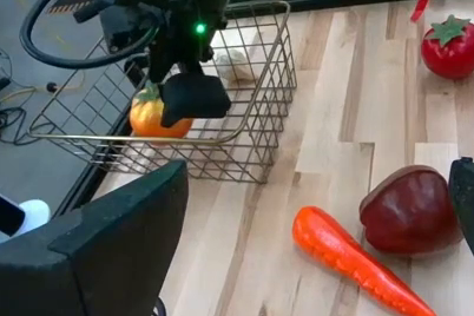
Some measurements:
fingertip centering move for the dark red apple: Right: 8.6 cm / down: 12.9 cm
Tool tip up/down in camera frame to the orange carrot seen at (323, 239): Down
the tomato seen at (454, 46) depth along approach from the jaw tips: 33.2 cm
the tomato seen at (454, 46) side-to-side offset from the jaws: Right: 17.8 cm
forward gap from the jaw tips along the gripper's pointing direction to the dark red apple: 16.1 cm
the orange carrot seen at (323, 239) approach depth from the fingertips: 18.4 cm
